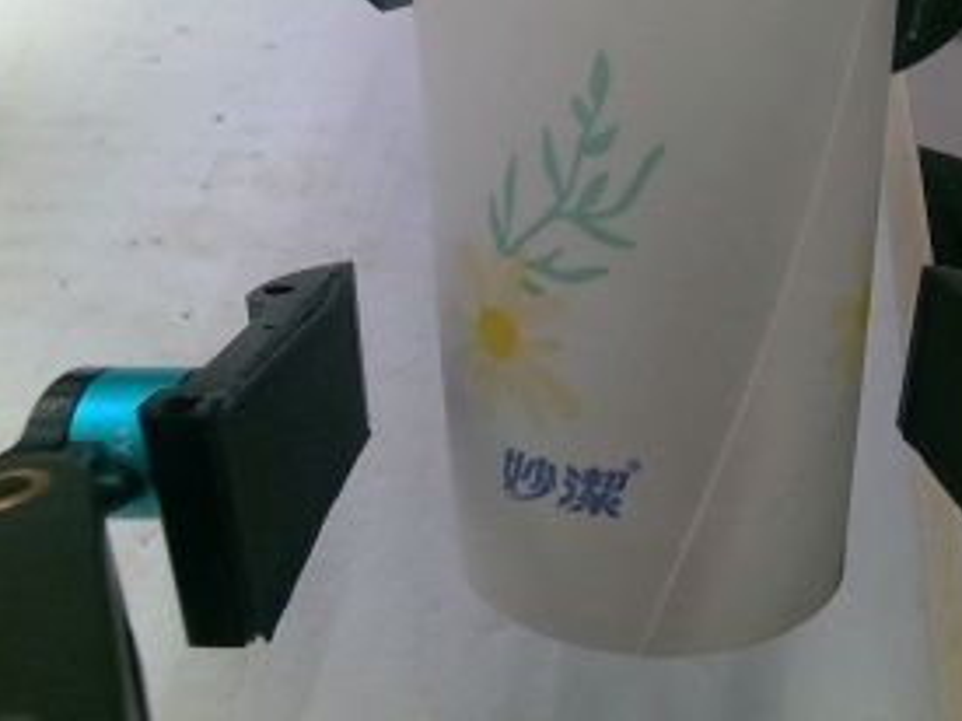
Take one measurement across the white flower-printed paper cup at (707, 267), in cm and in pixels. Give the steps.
Real size ≈ 4.8 cm
Edges: (435, 267), (872, 267)
Size in the image = 872 − 435 = 437 px
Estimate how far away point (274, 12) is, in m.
0.254
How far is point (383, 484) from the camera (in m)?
0.174
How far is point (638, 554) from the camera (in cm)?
8.5
